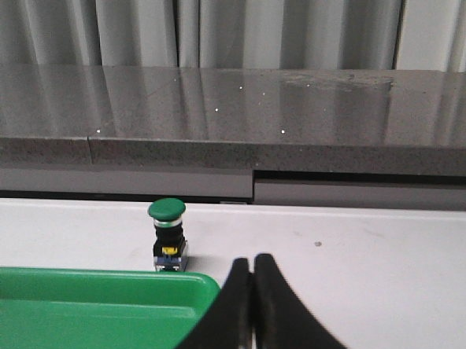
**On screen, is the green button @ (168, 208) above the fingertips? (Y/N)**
Y.

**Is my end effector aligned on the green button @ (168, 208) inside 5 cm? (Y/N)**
N

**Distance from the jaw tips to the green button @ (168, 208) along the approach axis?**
25.9 cm forward.

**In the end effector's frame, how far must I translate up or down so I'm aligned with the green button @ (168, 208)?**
9.5 cm down.

